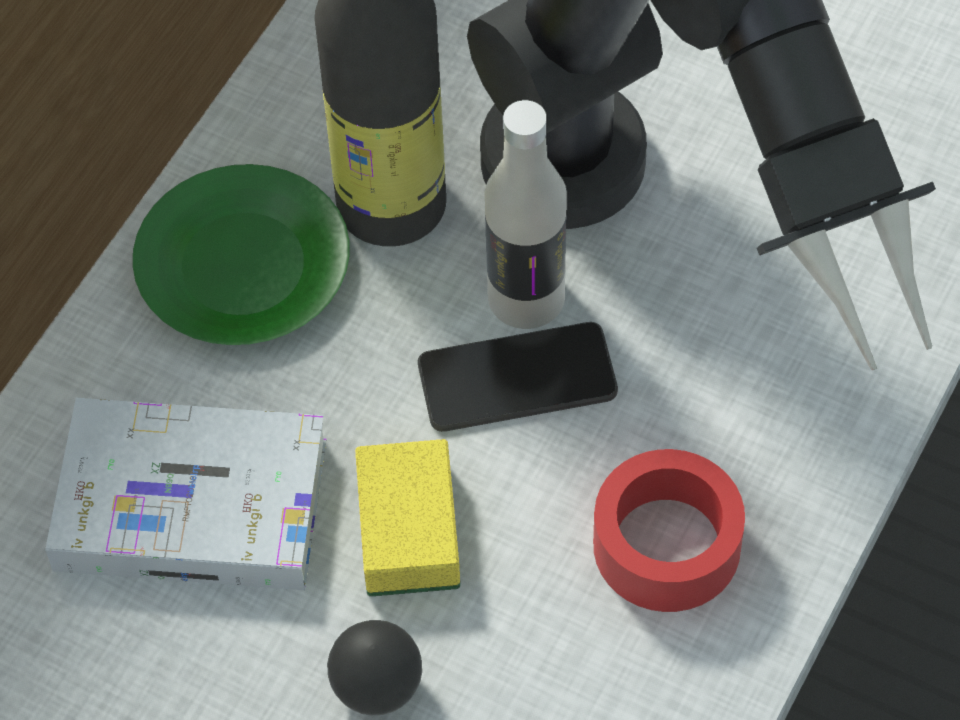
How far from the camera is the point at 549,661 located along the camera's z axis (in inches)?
73.60

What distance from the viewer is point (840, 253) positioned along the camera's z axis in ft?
6.714

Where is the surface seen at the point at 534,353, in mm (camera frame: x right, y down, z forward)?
(42, -5, 1994)

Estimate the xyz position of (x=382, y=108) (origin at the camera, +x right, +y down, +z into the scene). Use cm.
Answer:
(-7.1, -18.3, 190.5)

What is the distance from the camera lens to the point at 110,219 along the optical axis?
2606 mm

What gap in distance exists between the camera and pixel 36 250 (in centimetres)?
248.3

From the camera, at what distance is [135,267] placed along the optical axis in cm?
203.0

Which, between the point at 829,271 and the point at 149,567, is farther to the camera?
the point at 149,567

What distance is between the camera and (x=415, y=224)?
204.1 cm

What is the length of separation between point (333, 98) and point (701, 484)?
0.390 m

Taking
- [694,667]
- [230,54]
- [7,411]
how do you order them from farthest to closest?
[230,54], [7,411], [694,667]

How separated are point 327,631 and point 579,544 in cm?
19.5

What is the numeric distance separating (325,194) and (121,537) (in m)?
0.340

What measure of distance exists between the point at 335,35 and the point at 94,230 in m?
0.781

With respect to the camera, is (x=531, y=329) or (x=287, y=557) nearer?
(x=287, y=557)

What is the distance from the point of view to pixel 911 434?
196.0 cm

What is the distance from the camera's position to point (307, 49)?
2.162 meters
